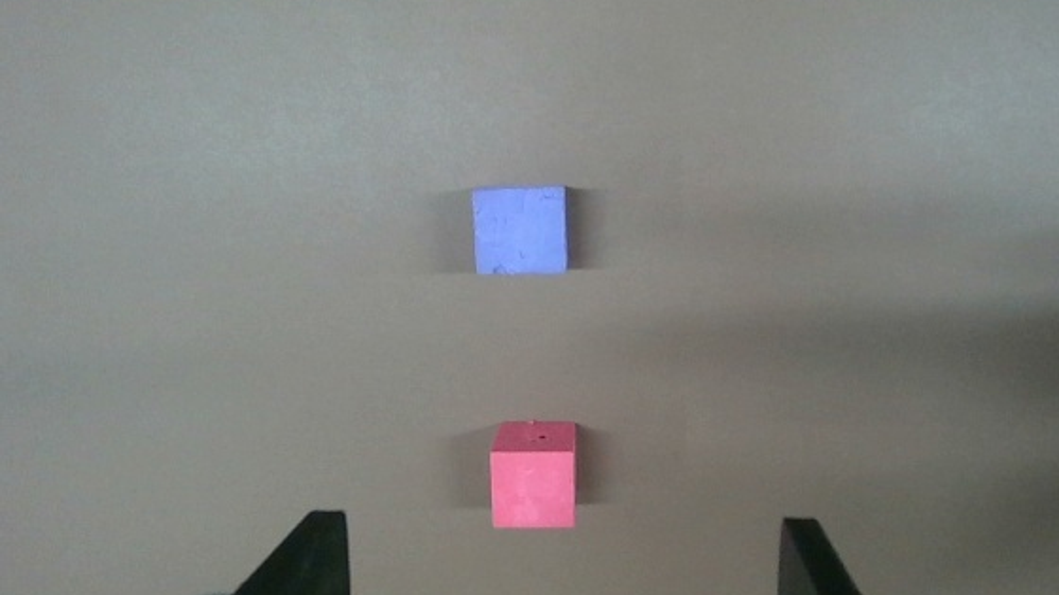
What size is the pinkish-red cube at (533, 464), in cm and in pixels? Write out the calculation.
Actual span ~ 7.9 cm
Edge pixels: (533, 422), (533, 527)
Span in the image = 527 - 422 = 105 px
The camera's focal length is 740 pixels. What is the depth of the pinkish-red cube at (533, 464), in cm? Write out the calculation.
Depth = focal length * actual span / span in the image = 740 * 7.9 / 105 = 55.7 cm
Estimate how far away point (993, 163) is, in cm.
55.9
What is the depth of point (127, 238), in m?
0.548
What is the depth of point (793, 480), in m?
0.597
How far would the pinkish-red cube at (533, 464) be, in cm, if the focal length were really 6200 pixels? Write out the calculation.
Depth = focal length * actual span / span in the image = 6200 * 7.9 / 105 = 466.5 cm
